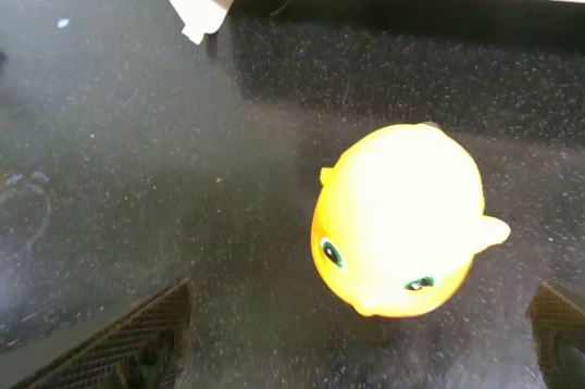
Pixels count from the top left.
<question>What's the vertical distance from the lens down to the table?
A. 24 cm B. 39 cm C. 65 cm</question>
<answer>A.</answer>
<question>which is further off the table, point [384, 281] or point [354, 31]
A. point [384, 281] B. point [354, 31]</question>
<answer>A.</answer>
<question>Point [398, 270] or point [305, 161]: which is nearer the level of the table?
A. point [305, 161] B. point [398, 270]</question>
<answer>A.</answer>
